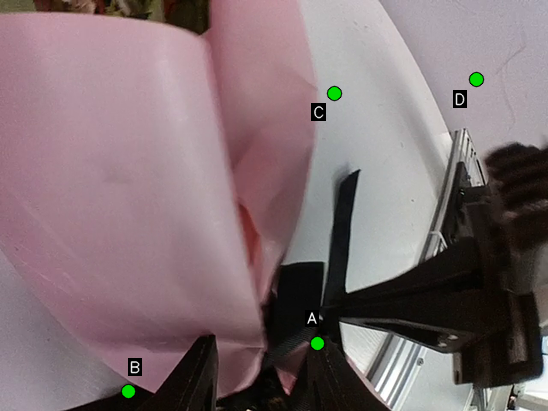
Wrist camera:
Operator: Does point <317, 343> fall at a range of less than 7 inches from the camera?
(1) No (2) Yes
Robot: (2) Yes
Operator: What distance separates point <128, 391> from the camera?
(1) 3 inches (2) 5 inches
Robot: (2) 5 inches
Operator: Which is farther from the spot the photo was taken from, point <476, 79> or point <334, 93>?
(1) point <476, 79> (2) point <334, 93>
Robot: (1) point <476, 79>
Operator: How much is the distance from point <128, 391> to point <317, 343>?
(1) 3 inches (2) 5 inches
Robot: (2) 5 inches
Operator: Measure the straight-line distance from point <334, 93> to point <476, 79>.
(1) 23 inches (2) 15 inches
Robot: (2) 15 inches
